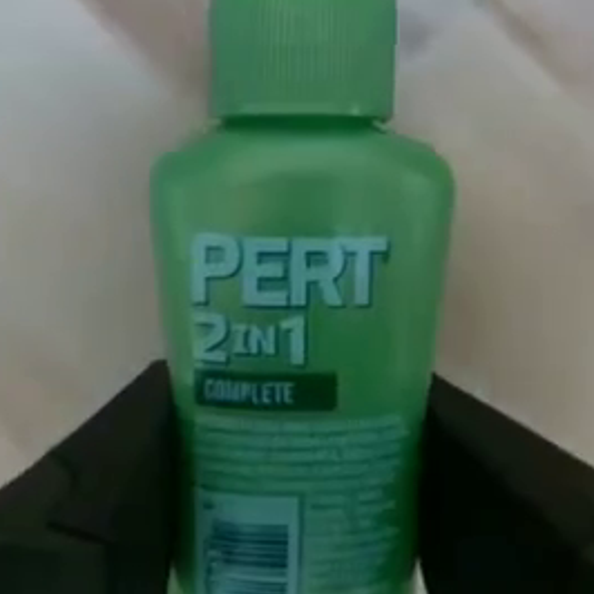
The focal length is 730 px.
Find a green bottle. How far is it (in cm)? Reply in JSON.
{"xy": [302, 199], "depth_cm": 7.8}
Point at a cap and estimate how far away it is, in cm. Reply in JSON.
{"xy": [302, 25], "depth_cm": 7.9}
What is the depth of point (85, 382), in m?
0.113
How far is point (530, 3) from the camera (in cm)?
9.8
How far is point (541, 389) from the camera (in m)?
0.110
